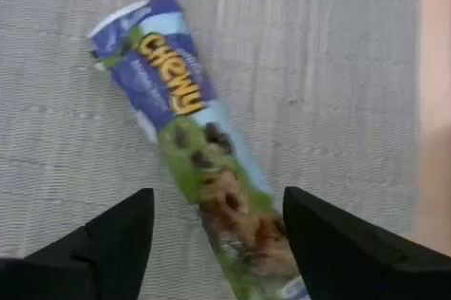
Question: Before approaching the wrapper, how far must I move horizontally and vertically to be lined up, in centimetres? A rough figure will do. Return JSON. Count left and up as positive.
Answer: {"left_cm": 3, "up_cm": 5}

